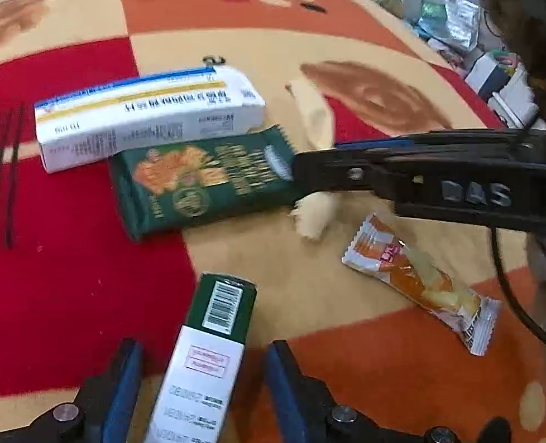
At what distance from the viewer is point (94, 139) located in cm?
14.8

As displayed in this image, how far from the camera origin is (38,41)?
22.2cm

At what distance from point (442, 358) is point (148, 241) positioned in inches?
6.04

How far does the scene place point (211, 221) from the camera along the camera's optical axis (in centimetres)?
15.5

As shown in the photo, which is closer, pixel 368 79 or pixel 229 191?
pixel 229 191

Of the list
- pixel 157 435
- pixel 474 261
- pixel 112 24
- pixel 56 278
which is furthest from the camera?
pixel 112 24

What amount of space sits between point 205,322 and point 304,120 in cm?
15.3

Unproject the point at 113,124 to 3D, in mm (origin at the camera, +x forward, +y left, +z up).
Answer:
(151, 75, 50)

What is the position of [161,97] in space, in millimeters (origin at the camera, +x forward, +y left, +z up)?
(171, 57, 69)

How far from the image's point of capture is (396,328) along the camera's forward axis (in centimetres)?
15.2

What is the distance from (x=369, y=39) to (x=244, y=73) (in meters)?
0.213

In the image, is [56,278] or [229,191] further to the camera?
[229,191]

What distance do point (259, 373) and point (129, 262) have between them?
0.231 ft

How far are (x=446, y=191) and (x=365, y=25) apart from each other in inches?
14.66

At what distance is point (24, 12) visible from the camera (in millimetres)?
258

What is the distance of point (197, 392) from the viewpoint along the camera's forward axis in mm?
93

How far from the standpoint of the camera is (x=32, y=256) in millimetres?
122

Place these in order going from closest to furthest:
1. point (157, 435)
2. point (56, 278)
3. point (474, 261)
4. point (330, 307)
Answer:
point (157, 435), point (56, 278), point (330, 307), point (474, 261)

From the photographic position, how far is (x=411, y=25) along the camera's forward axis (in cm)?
179.6

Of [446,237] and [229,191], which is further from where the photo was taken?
[446,237]

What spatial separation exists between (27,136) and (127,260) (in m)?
0.107

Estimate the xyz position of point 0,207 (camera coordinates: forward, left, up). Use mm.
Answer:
(130, 130, 11)

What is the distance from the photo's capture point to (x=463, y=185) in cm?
12.0
